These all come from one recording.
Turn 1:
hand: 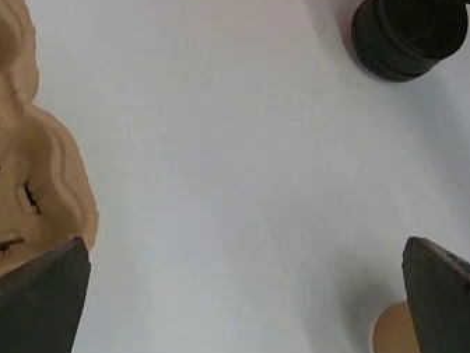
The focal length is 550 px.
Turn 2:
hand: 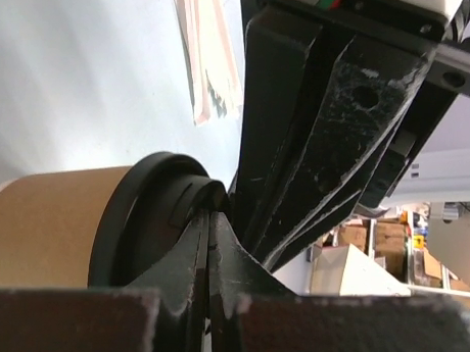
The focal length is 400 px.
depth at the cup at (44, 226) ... 15.1 cm.
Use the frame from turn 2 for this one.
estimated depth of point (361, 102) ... 12.0 cm.
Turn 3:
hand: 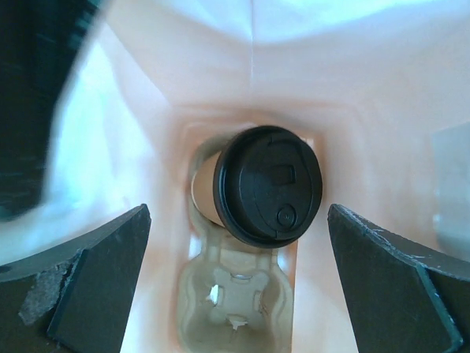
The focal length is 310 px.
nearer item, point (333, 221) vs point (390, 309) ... Point (390, 309).
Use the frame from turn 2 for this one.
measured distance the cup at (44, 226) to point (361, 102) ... 12.3 cm.
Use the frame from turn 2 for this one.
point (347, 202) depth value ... 19.3 cm.
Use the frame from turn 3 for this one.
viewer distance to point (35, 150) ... 7.1 cm.
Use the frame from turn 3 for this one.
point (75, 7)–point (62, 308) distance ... 7.2 cm.
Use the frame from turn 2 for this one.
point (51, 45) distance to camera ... 20.8 cm.
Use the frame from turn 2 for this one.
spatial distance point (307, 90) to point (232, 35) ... 34.9 cm.
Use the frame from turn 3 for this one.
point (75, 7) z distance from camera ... 6.5 cm.
